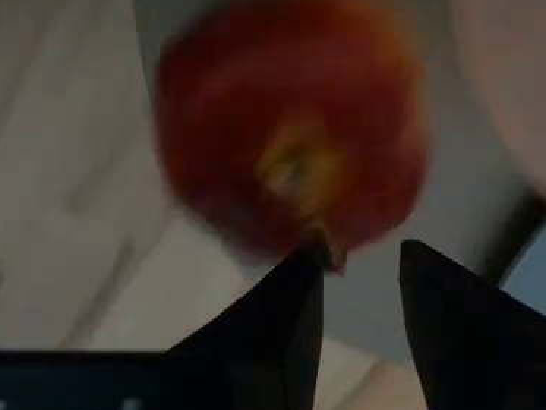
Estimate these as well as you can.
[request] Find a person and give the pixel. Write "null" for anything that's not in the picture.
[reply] null
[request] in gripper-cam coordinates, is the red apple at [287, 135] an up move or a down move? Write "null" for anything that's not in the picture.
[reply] up
